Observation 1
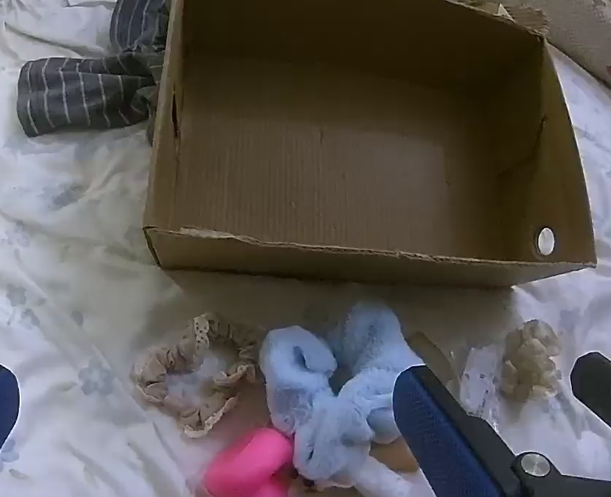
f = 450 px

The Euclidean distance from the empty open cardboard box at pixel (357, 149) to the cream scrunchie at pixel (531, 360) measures 20.3 centimeters.
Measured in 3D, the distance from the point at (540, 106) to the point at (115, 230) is 33.3 centimeters.
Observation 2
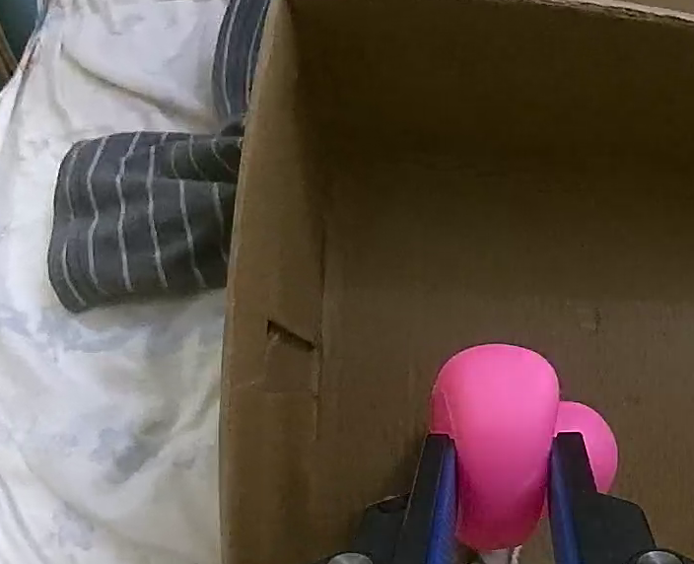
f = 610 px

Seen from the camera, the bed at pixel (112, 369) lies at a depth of 26.0 centimeters.
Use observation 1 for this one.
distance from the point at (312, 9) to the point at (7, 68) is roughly 31.2 centimeters
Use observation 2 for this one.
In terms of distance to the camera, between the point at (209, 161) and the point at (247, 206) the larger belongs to the point at (209, 161).
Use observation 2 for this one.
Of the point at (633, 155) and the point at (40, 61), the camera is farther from the point at (40, 61).
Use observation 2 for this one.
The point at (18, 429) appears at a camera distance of 24.9 centimeters.
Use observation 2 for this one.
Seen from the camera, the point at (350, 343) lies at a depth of 22.9 centimeters.
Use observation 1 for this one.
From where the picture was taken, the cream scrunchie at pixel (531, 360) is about 27.9 centimeters away.
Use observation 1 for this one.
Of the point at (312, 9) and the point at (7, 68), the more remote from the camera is the point at (7, 68).
